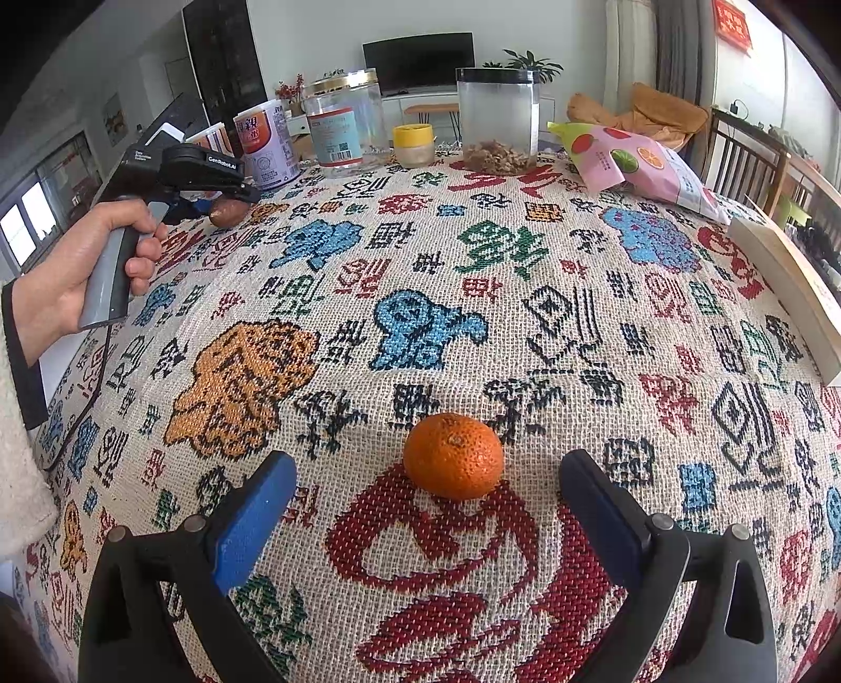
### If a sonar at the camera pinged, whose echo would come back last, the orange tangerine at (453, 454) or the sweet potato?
the sweet potato

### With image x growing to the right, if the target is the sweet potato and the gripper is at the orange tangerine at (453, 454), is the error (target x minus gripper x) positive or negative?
negative

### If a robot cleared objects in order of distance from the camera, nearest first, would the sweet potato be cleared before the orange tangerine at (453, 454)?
no

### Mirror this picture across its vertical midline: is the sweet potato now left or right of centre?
right

